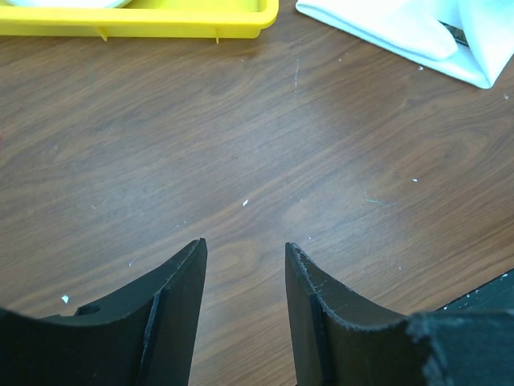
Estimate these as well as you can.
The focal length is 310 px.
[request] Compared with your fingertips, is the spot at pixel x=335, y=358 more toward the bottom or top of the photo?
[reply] bottom
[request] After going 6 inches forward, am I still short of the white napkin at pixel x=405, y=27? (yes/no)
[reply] yes
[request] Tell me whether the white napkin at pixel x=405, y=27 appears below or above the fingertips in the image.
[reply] above
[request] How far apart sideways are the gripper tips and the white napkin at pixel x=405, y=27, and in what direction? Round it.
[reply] right: 18 centimetres
